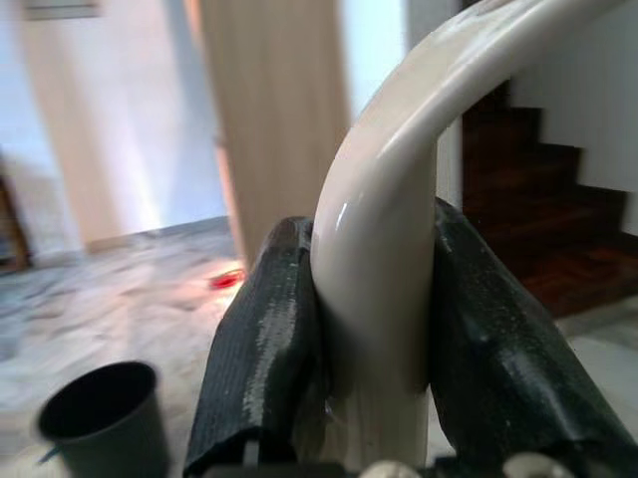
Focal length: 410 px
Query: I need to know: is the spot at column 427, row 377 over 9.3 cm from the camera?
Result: No.
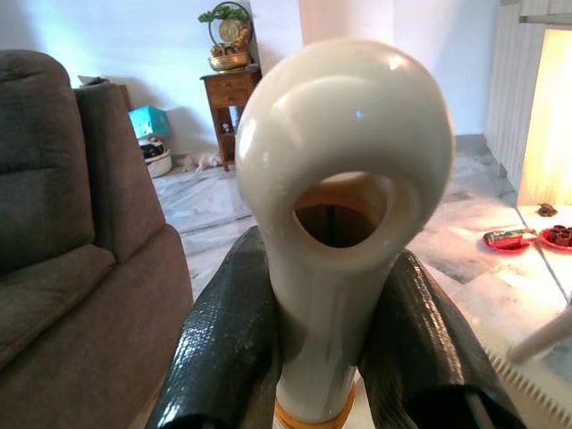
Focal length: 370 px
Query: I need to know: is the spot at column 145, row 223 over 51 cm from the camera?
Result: Yes.
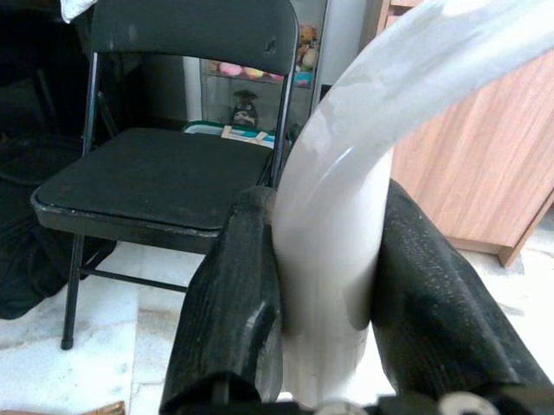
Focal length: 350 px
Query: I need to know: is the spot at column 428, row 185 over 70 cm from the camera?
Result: Yes.
